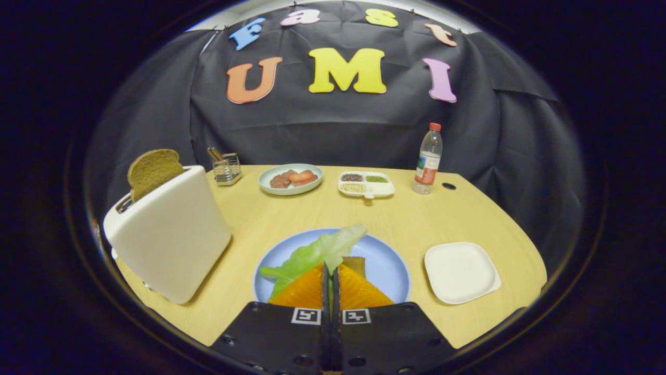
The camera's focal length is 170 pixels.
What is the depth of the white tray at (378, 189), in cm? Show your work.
Physical size: about 17.3 cm
Edges: (337, 183), (394, 186)
Size in pixels = sqrt((394 - 337)^2 + (186 - 183)^2) = 57 px
Depth = focal length * physical size / size in pixels = 170 * 17.3 / 57 = 51.6 cm
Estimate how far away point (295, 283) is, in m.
0.100
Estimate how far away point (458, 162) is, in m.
0.762
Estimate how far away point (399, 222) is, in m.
0.350
